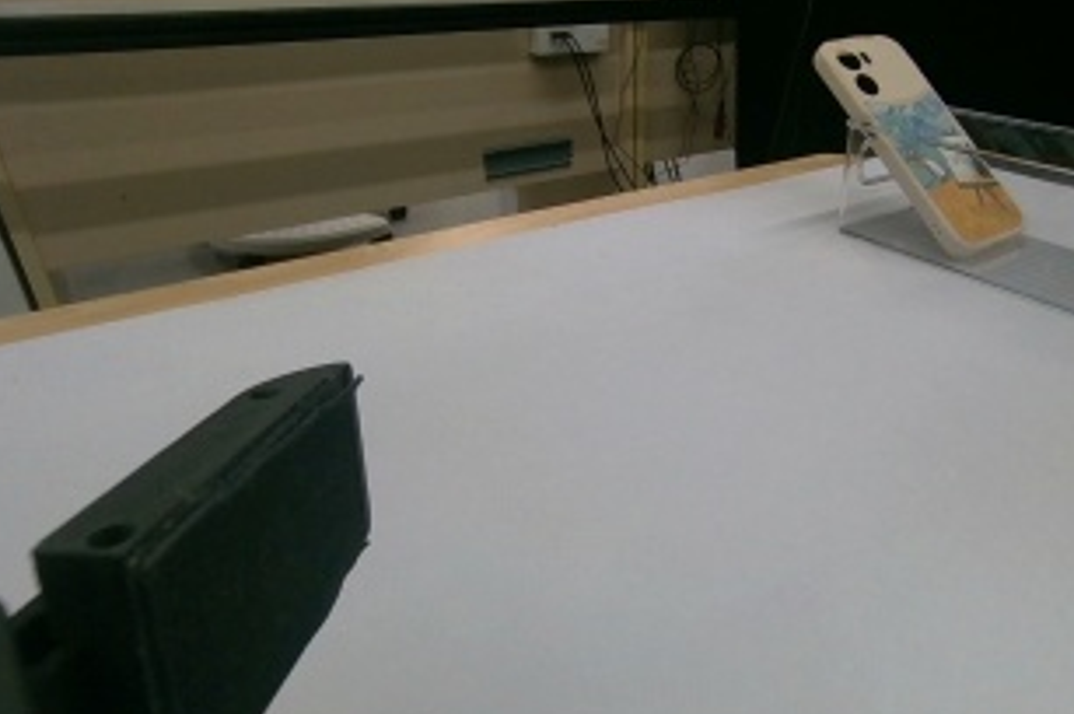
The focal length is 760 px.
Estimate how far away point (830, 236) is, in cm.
50.9
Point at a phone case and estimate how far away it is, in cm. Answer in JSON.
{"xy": [967, 204], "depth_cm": 46.9}
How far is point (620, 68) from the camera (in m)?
1.688
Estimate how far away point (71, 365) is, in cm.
34.2
